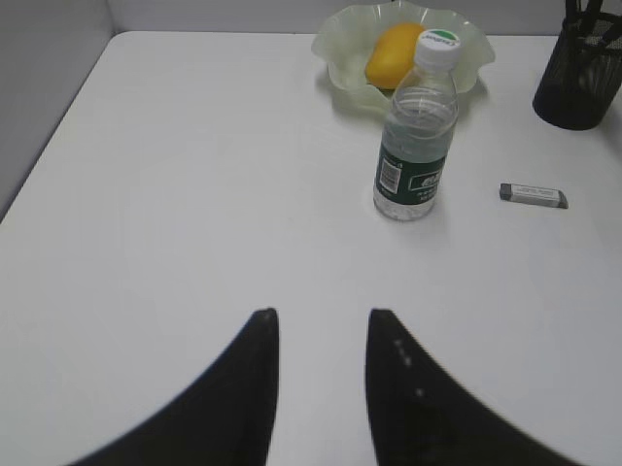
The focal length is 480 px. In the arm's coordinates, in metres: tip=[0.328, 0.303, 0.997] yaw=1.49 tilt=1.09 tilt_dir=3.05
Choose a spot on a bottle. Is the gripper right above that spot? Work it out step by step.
Bottle: pixel (420, 123)
Going straight down, the gripper lands: below the picture
Error right in the picture ≈ 0.084 m
Error up in the picture ≈ 0.251 m
Picture right, in the arm's axes = (cos(yaw), sin(yaw)) = (cos(1.49), sin(1.49)) = (0.081, 0.997)
Picture up, in the arm's axes = (-sin(yaw), cos(yaw)) = (-0.997, 0.081)
Move = error right × picture right + error up × picture up = 0.084 × (0.081, 0.997) + 0.251 × (-0.997, 0.081) = (-0.243, 0.104) m
Goal = tip + move = (0.328, 0.303) + (-0.243, 0.104) = (0.085, 0.407) m
Length of the move = √((-0.243)² + 0.104²) = 0.264 m
Lined up (within 0.02 m)? 0.264 ≥ 0.02, so no
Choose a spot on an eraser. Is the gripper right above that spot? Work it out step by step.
Eraser: pixel (515, 193)
Going straight down, the gripper lands: below the picture
Error right in the picture ≈ 0.199 m
Error up in the picture ≈ 0.274 m
Picture right, in the arm's axes = (cos(yaw), sin(yaw)) = (cos(1.49), sin(1.49)) = (0.081, 0.997)
Picture up, in the arm's axes = (-sin(yaw), cos(yaw)) = (-0.997, 0.081)
Move = error right × picture right + error up × picture up = 0.199 × (0.081, 0.997) + 0.274 × (-0.997, 0.081) = (-0.257, 0.221) m
Goal = tip + move = (0.328, 0.303) + (-0.257, 0.221) = (0.071, 0.524) m
Length of the move = √((-0.257)² + 0.221²) = 0.339 m
Lined up (within 0.02 m)? 0.339 ≥ 0.02, so no
